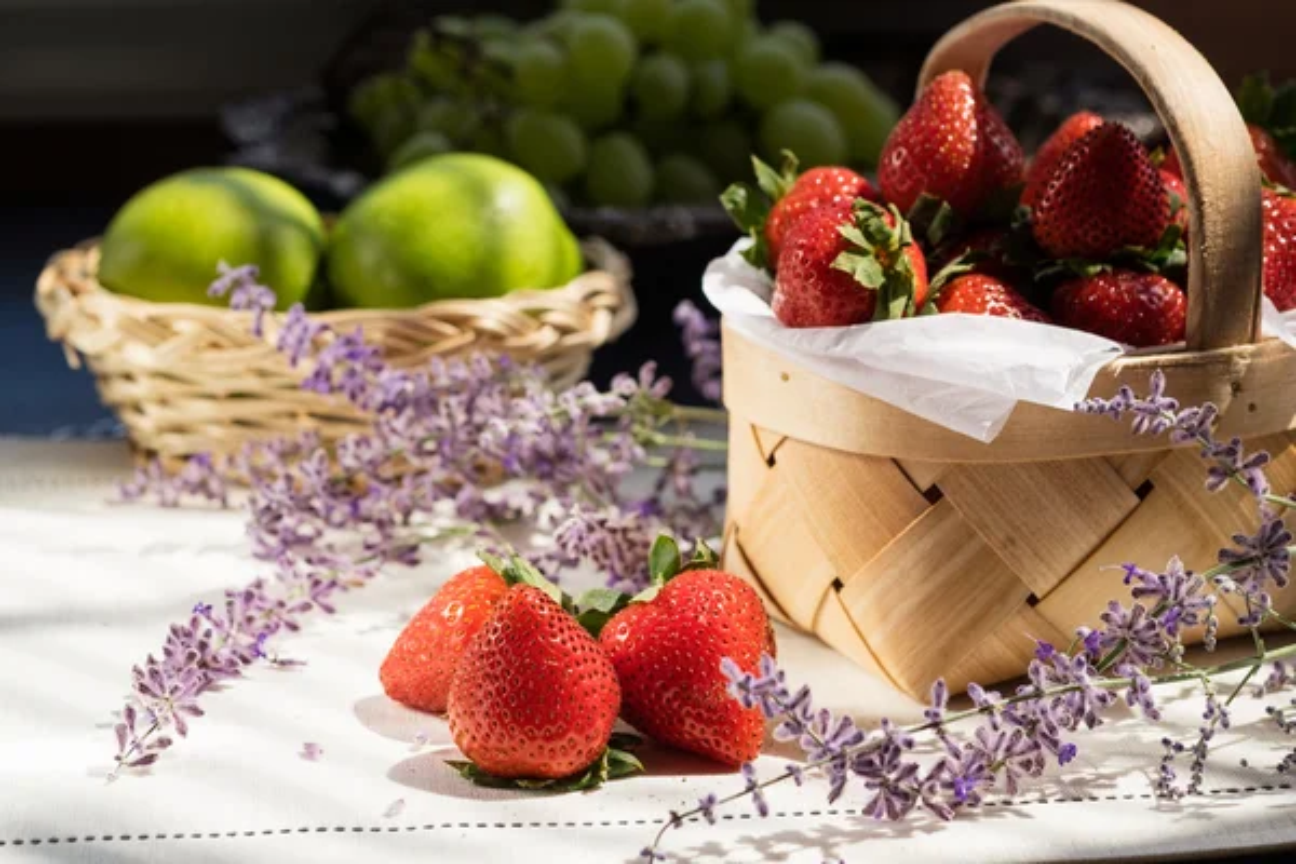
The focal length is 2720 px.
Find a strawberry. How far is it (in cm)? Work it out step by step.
Pixel: (690, 659)
Endpoints: (668, 538), (707, 757)
Size in the image = sqrt((707 - 668)^2 + (757 - 538)^2) = 222 px
Physical size ≈ 4.9 cm
Distance = focal length * physical size / size in the image = 2720 * 4.9 / 222 = 60.0 cm
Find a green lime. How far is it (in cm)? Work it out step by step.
Pixel: (450, 236)
Endpoints: (329, 249), (562, 221)
Size in the image = sqrt((562 - 329)^2 + (249 - 221)^2) = 235 px
Physical size ≈ 6.8 cm
Distance = focal length * physical size / size in the image = 2720 * 6.8 / 235 = 78.7 cm
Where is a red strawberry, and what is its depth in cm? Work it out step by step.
Pixel: (532, 692)
Endpoints: (532, 586), (532, 778)
Size in the image = 778 - 586 = 192 px
Physical size ≈ 4.1 cm
Distance = focal length * physical size / size in the image = 2720 * 4.1 / 192 = 58.1 cm
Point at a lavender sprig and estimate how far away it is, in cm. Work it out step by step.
Pixel: (411, 491)
Endpoints: (135, 677), (713, 413)
Size in the image = sqrt((713 - 135)^2 + (677 - 413)^2) = 635 px
Physical size ≈ 17.0 cm
Distance = focal length * physical size / size in the image = 2720 * 17.0 / 635 = 72.8 cm
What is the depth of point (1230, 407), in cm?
62.0
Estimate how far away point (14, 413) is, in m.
0.879
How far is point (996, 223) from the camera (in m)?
0.668
